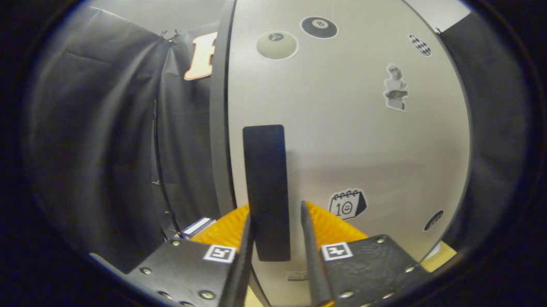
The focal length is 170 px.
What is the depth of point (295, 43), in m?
0.138
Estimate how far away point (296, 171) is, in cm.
13.5
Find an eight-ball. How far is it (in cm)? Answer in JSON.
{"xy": [319, 27], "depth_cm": 13.9}
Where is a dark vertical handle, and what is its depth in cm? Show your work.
Pixel: (267, 187)
Edges: (247, 195), (287, 192)
Span in pixels = √((287 - 247)² + (195 - 192)²) = 40 px
True span ≈ 2.6 cm
Depth = focal length · true span / span in pixels = 170 · 2.6 / 40 = 11.1 cm
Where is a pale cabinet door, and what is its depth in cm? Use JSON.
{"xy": [359, 141], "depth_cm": 13.6}
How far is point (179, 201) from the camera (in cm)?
47.1
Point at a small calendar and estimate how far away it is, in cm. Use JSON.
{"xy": [347, 203], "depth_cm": 13.4}
